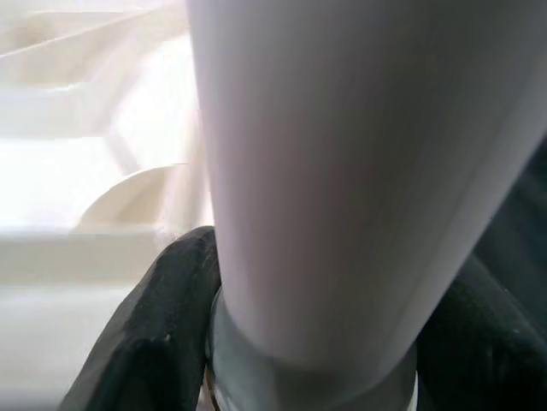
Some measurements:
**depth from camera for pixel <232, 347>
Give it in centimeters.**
6.2 cm

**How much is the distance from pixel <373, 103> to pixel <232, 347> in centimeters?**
4.7 cm

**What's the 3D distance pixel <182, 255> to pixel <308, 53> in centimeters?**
4.5 cm

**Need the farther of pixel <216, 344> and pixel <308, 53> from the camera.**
pixel <216, 344>

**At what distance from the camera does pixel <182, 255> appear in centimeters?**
6.9 cm

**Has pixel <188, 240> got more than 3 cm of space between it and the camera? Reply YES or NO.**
YES

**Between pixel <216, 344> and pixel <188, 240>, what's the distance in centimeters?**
2.2 cm

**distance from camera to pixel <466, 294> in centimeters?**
6.0 cm

